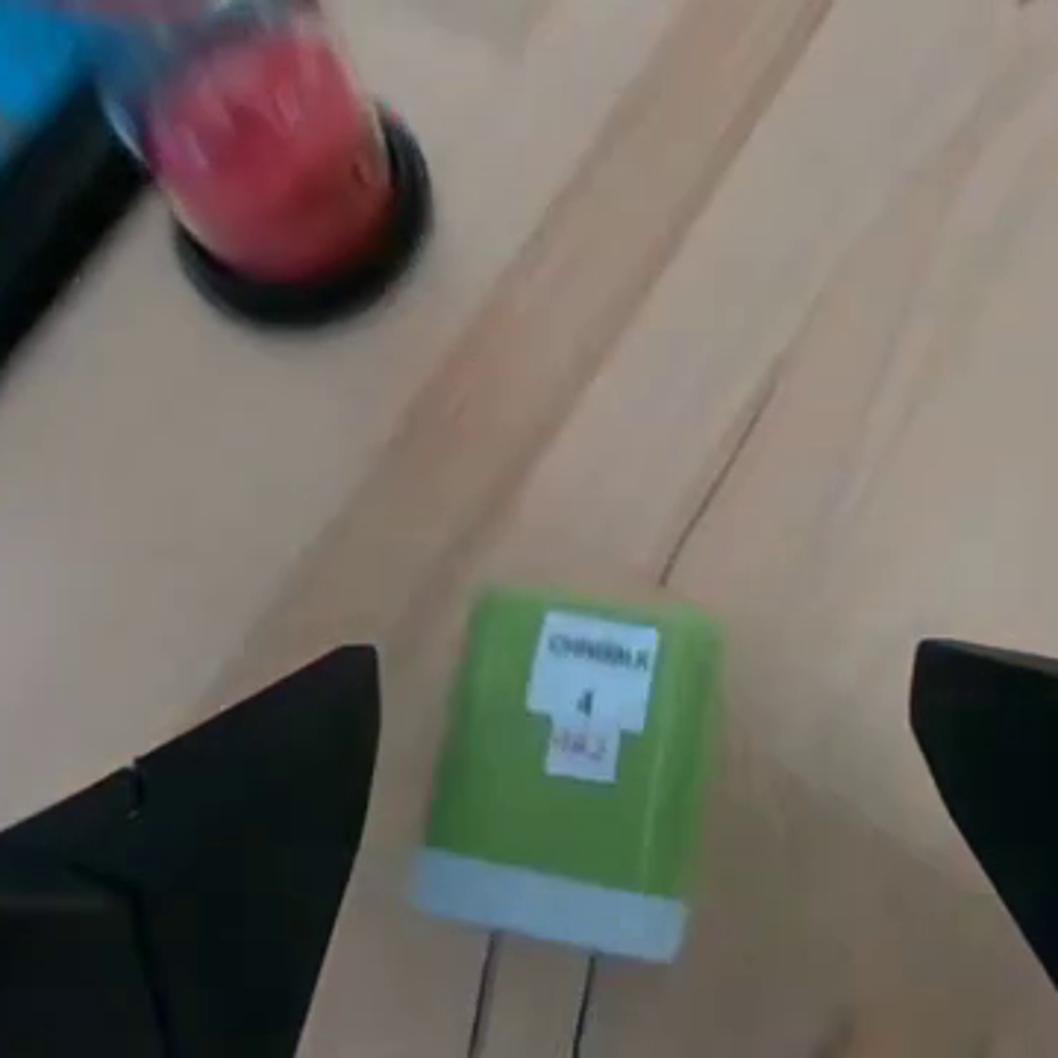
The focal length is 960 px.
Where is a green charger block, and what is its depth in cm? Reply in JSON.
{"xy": [556, 856], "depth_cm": 10.8}
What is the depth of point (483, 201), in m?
0.174
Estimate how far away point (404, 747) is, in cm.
14.6
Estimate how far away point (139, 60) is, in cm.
12.7
